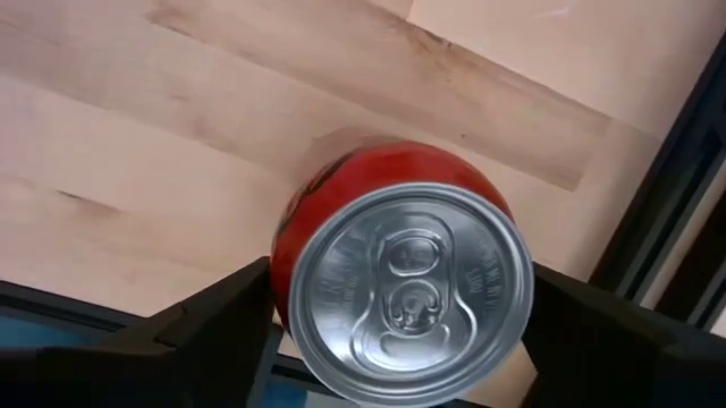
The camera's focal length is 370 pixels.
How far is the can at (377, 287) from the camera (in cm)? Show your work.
Physical size ≈ 4.4 cm
Opposite edges: (290, 331), (511, 221)
Apparent size = √((511 − 290)² + (331 − 221)²) = 247 px
Depth = focal length × physical size ÷ apparent size = 370 × 4.4 ÷ 247 = 6.6 cm
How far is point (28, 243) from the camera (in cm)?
17.8
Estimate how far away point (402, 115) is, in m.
0.184
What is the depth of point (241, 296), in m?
0.081
